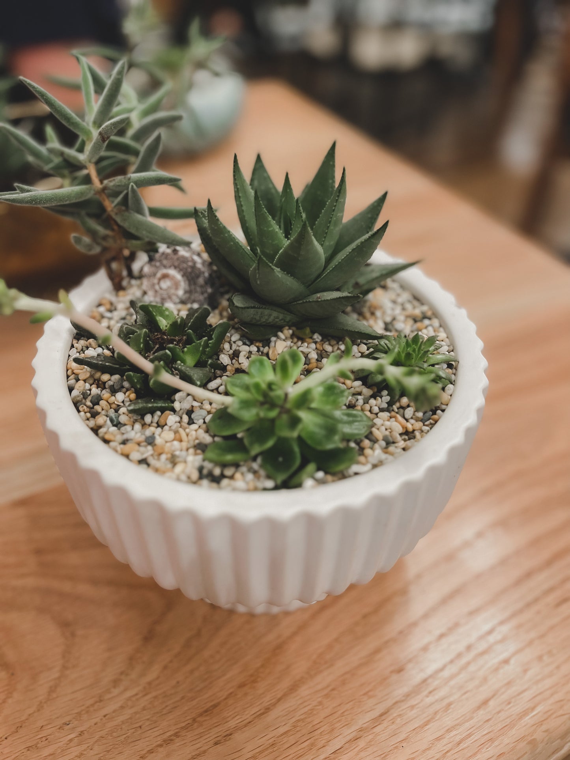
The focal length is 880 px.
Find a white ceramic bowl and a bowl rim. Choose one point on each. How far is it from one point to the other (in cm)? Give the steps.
White ceramic bowl: at (260, 522), depth ≈ 29.1 cm
Bowl rim: at (279, 497), depth ≈ 29.6 cm
Difference across the image ≈ 1.0 cm
Depth difference = 29.6 - 29.1 = 0.5 cm
Total distance = sqrt(difference across the image^2 + depth difference^2) = sqrt(1.0^2 + 0.5^2) = 1.1 cm
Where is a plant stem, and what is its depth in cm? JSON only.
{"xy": [121, 347], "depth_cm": 30.8}
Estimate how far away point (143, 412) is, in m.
0.330
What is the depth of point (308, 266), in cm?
33.7
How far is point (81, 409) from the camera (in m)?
0.331
